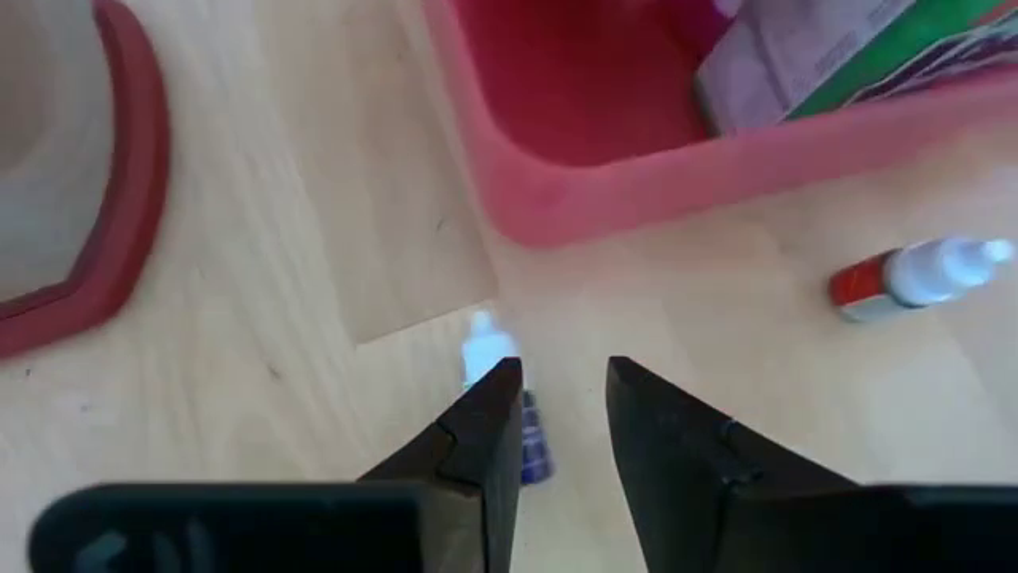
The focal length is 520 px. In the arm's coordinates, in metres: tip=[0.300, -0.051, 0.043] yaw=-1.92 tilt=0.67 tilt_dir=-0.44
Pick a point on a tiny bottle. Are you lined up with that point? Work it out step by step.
Tiny bottle: at (489, 347)
Where the gripper would land if it went straight down: (535, 400)
Error right in the image ~ -0.014 m
Error up in the image ~ 0.015 m
Image right, in the arm's axes = (cos(yaw), sin(yaw)) = (cos(-1.92), sin(-1.92)) = (-0.342, -0.940)
Image up, in the arm's axes = (-sin(yaw), cos(yaw)) = (0.940, -0.342)
Move = error right * image right + error up * image up = -0.014 * (-0.342, -0.940) + 0.015 * (0.940, -0.342) = (0.019, 0.008) m
Goal = tip + move = (0.300, -0.051) + (0.019, 0.008) = (0.319, -0.043) m
Distance to move = sqrt(0.019**2 + 0.008**2) = 0.021 m
Lined up (within 0.02 m)? 0.021 >= 0.02, so no
